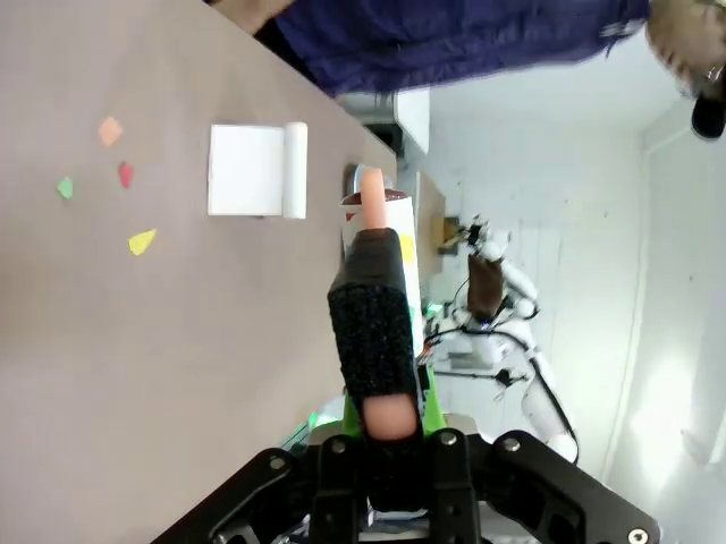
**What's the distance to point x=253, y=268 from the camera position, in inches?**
I'd estimate 21.0 inches.

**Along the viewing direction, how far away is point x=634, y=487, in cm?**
I'd estimate 270.9 centimeters.

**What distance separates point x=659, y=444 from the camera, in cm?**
246.4 centimeters.

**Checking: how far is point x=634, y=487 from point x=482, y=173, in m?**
3.318 meters

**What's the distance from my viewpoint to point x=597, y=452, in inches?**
I'd say 139.9 inches.

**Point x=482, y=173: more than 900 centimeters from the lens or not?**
No

